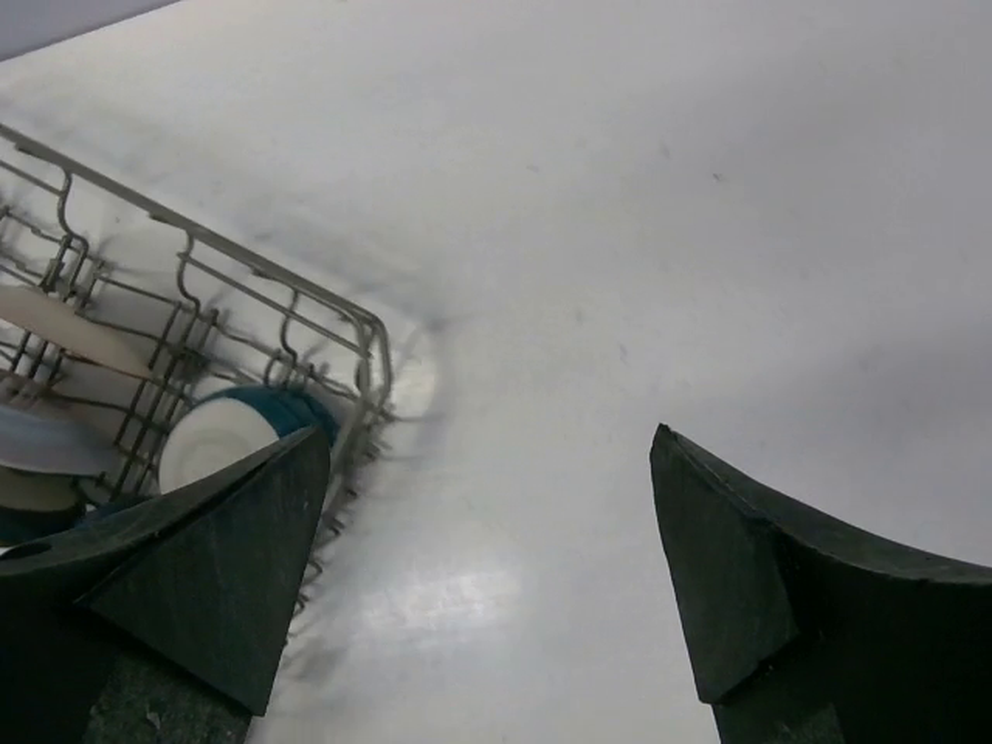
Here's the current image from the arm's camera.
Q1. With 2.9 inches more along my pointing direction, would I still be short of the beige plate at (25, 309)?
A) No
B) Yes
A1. B) Yes

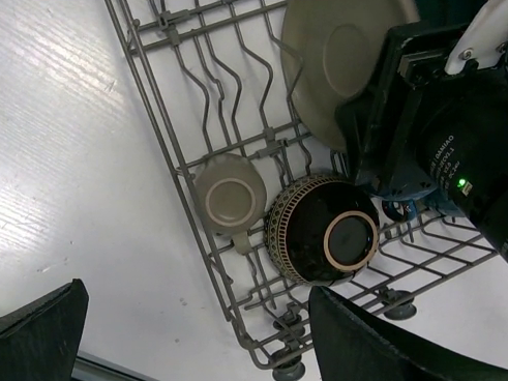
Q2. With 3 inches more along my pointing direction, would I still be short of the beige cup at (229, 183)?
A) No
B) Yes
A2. B) Yes

